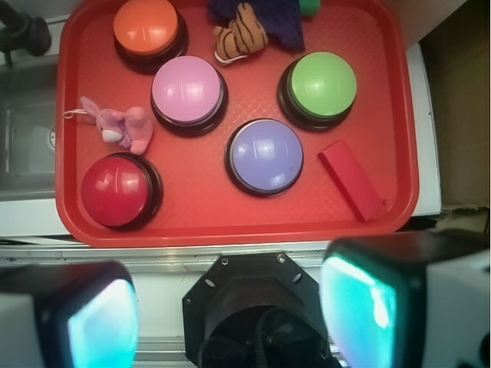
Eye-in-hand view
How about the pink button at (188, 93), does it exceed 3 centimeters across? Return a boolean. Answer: True
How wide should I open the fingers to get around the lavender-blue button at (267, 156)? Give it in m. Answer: Around 0.080 meters
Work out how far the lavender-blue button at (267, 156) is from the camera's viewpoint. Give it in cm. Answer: Around 25.6 centimeters
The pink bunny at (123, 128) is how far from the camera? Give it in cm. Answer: Around 25.9 centimeters
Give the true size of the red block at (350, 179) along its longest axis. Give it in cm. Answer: Around 9.7 centimeters
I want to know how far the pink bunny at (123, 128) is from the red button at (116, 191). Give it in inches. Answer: Around 2.6 inches
